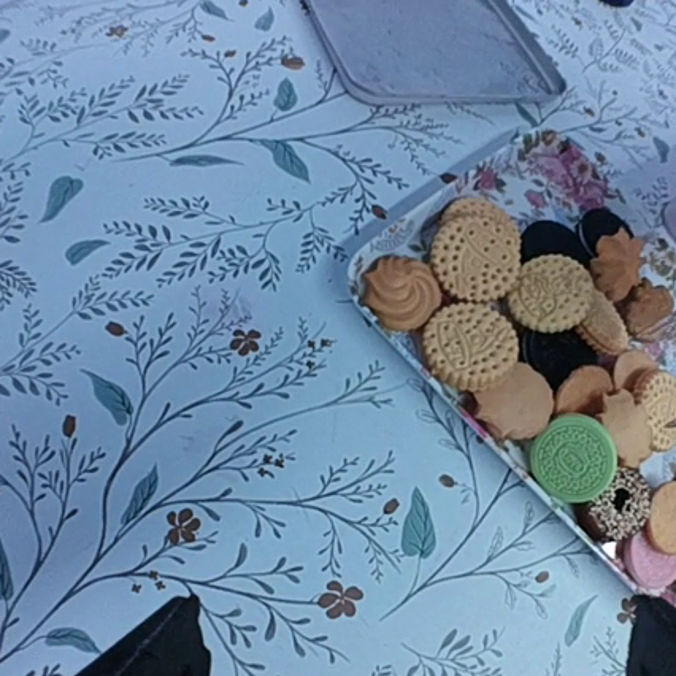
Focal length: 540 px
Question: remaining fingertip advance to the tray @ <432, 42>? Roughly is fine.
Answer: 374mm or so.

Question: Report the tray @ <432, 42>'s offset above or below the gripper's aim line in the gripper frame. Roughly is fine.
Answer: That's 149mm up, gripper frame.

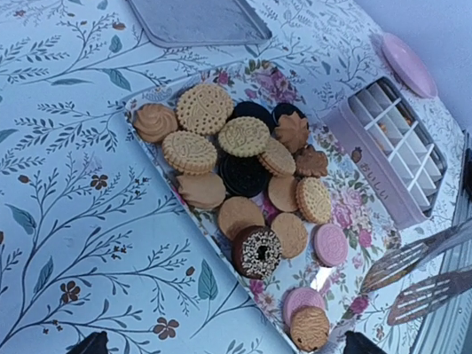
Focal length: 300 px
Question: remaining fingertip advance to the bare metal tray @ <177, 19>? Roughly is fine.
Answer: 344mm or so.

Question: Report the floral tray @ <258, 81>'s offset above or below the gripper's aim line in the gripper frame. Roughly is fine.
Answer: That's 67mm up, gripper frame.

